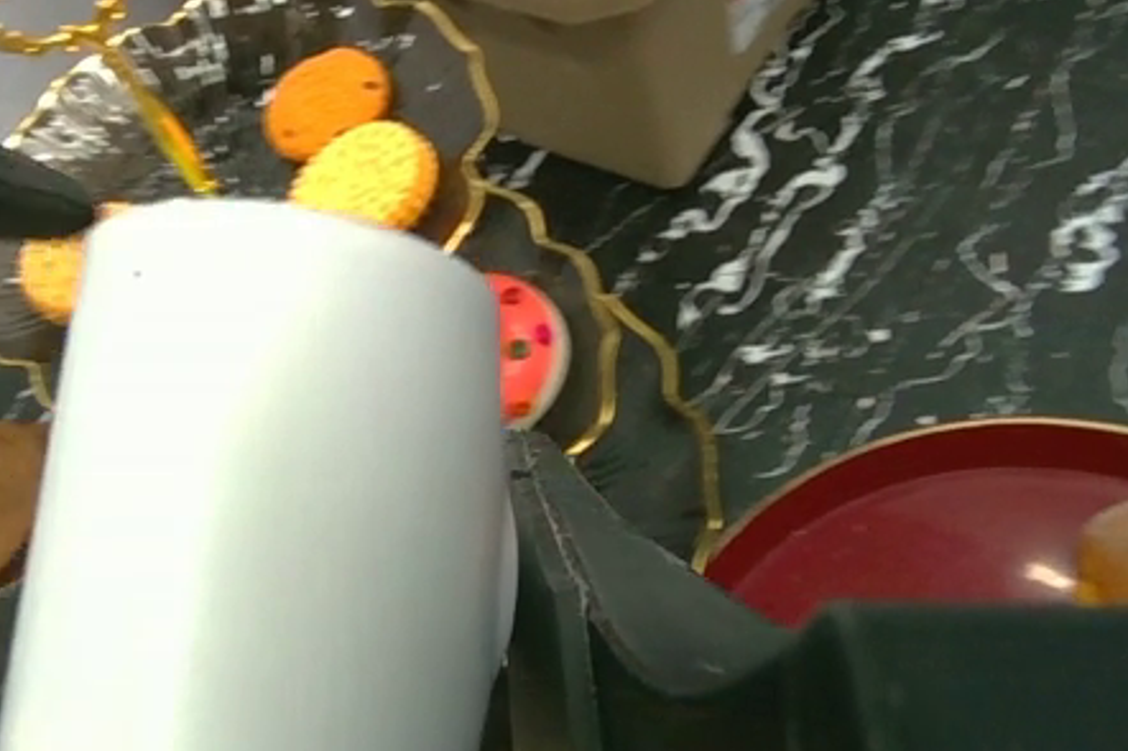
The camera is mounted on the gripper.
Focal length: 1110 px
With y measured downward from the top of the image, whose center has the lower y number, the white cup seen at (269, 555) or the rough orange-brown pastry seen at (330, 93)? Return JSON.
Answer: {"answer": "the rough orange-brown pastry"}
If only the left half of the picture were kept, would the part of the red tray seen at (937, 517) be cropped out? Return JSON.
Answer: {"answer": "yes"}
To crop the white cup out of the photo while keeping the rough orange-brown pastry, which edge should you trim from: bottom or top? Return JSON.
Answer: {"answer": "bottom"}
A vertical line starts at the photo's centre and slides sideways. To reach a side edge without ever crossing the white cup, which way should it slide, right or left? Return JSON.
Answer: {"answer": "right"}
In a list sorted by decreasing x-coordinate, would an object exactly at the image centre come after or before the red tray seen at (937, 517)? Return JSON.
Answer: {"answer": "after"}
